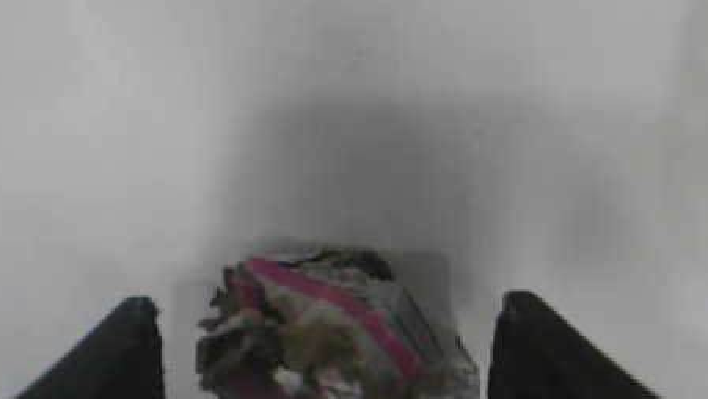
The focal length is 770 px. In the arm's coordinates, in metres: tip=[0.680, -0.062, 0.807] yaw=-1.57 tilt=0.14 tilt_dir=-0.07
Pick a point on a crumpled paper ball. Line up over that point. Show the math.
Crumpled paper ball: pixel (336, 366)
Going straight down, the gripper lands at: (323, 317)
Error right in the image ~ 0.002 m
Error up in the image ~ 0.001 m
Image right, in the arm's axes = (cos(yaw), sin(yaw)) = (cos(-1.57), sin(-1.57)) = (0.001, -1.000)
Image up, in the arm's axes = (-sin(yaw), cos(yaw)) = (1.000, 0.001)
Move = error right * image right + error up * image up = 0.002 * (0.001, -1.000) + 0.001 * (1.000, 0.001) = (0.001, -0.002) m
Target = tip + move = (0.680, -0.062) + (0.001, -0.002) = (0.681, -0.064) m
Distance to move = sqrt(0.001**2 + (-0.002)**2) = 0.002 m
Lined up to begin with (within 0.02 m)? 0.002 < 0.02, so yes
